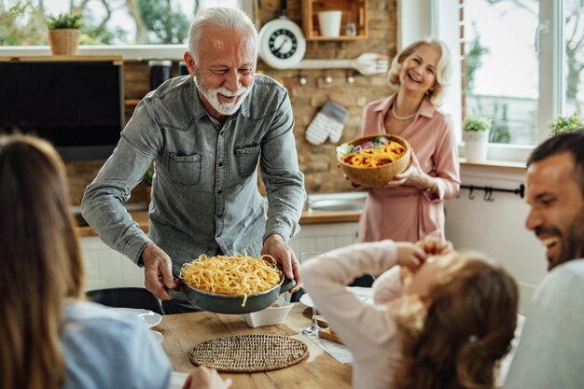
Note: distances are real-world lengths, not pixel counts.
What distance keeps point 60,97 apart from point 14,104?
0.27m

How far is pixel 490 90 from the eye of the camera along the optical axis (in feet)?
15.1

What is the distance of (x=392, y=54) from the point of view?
5.09 m

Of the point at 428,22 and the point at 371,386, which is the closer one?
the point at 371,386

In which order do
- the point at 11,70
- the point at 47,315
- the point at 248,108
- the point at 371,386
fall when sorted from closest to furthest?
the point at 47,315 → the point at 371,386 → the point at 248,108 → the point at 11,70

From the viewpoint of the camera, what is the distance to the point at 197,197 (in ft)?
8.82

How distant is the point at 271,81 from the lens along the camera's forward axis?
9.18 feet

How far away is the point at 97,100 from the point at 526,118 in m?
2.61

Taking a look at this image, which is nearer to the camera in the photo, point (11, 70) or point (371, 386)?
point (371, 386)

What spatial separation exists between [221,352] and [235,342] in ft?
0.27

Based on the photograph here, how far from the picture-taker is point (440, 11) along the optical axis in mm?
4949

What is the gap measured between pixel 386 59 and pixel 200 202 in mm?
2696

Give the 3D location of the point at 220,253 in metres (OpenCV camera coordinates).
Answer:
(-0.27, 0.22, 2.74)

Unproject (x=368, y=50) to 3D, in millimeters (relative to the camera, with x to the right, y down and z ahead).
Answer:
(534, -1008, 5051)

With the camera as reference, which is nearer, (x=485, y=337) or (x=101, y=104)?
(x=485, y=337)

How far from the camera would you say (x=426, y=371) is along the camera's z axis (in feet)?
4.29

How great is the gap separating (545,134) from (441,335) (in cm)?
307

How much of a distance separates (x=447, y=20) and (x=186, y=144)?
2904 mm

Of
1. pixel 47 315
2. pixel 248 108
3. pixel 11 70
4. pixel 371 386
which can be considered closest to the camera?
pixel 47 315

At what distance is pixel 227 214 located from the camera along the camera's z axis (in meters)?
2.71

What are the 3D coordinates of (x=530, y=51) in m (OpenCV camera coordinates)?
(1.39, -0.83, 4.20)

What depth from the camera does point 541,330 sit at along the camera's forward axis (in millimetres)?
1235

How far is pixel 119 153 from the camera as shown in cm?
250
